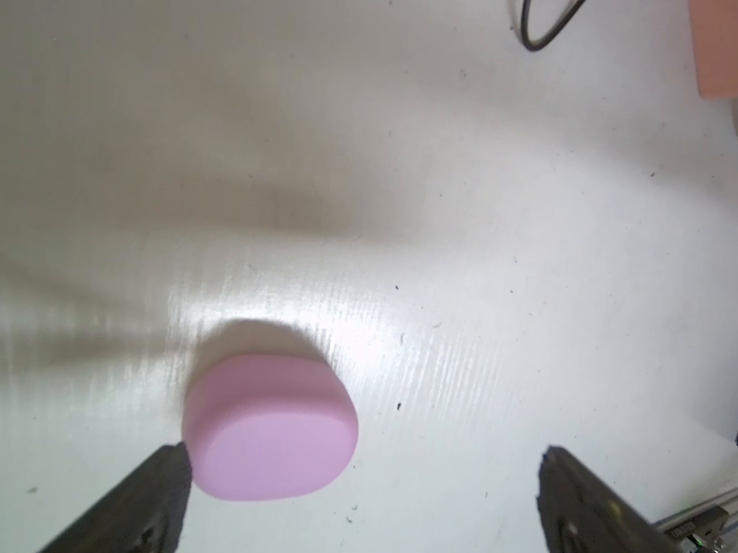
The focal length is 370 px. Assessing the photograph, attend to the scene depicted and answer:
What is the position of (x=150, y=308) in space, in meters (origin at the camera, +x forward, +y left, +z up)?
(0.114, 0.068, -0.009)

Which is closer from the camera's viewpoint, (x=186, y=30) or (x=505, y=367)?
(x=186, y=30)

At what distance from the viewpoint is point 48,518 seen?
0.12 metres

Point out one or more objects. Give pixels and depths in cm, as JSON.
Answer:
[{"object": "pink headset case", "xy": [270, 437], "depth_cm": 11.5}]

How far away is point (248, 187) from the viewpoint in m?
0.12

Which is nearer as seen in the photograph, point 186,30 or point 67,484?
point 186,30

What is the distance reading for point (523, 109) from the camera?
0.15 meters

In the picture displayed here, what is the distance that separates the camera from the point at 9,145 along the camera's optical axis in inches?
3.46

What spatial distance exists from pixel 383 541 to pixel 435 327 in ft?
0.38

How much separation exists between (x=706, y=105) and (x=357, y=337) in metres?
0.23

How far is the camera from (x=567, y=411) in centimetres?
23.9

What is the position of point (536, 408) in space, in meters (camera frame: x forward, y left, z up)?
(0.223, -0.098, -0.072)

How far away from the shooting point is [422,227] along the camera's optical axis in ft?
0.48

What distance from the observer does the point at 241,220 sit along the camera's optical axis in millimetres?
117

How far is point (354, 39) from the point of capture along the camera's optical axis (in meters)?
0.11

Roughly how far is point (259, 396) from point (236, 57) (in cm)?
9.3

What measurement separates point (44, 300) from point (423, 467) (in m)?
0.17

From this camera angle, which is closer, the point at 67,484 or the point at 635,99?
the point at 67,484
